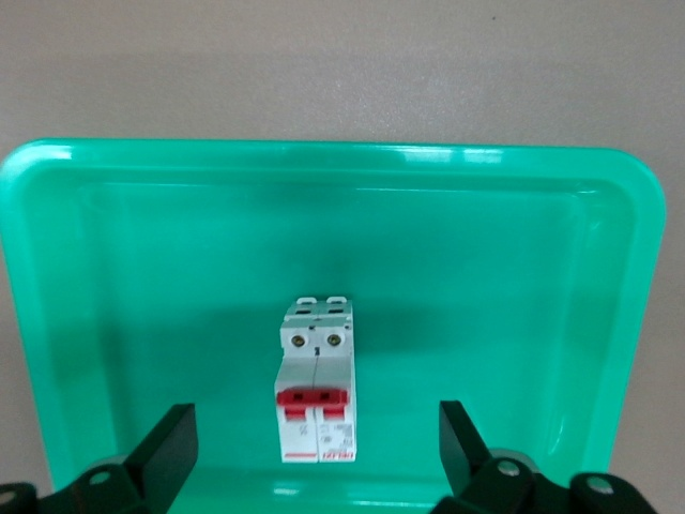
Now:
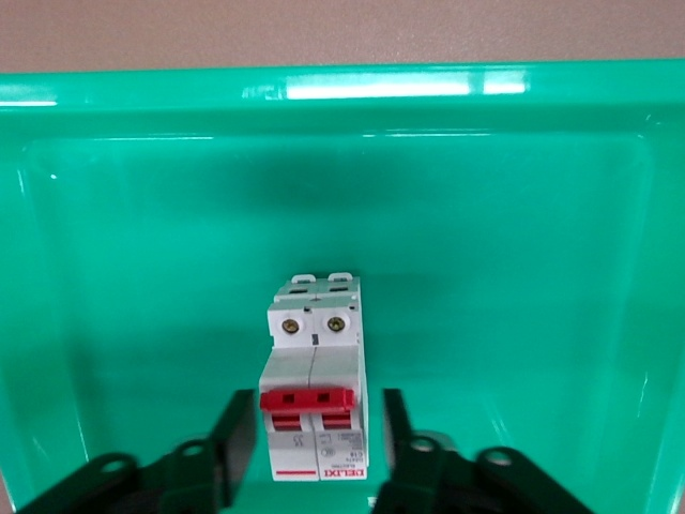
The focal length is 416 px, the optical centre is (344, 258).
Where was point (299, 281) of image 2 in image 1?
[303, 302]
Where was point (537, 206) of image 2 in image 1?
[495, 246]
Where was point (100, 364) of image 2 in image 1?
[130, 367]
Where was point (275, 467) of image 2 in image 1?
[284, 451]
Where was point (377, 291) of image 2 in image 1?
[366, 311]
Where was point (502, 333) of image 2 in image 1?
[467, 347]
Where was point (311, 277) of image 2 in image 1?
[313, 300]
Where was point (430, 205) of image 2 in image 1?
[410, 243]
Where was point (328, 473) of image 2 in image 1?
[325, 456]
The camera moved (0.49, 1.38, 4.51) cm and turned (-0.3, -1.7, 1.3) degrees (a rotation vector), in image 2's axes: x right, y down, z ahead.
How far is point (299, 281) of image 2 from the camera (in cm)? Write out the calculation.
In image 1: (303, 302)
Lens distortion: small
With the camera's turn undone = (303, 302) rotated by (0.3, 1.7, -1.3) degrees = (316, 300)
Parallax in y = 300 - 281 = 19 px
Pixels from centre = 300 - 258 = 42 px
Depth = (focal length * move down - pixels from centre * move ahead) / parallax = (416 * 1.38 - 42 * 4.51) / 19 = (574.08 - 189.42) / 19 = 384.66 / 19 = 20.2 cm
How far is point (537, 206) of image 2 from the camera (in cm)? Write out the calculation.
In image 1: (495, 246)
Lens distortion: small
With the camera's turn undone = (495, 246) rotated by (0.3, 1.7, -1.3) degrees = (509, 240)
Parallax in y = 240 - 206 = 34 px
Pixels from centre = 240 - 258 = -18 px
Depth = (focal length * move down - pixels from centre * move ahead) / parallax = (416 * 1.38 - (-18) * 4.51) / 34 = (574.08 - (-81.18)) / 34 = 655.26 / 34 = 19.3 cm
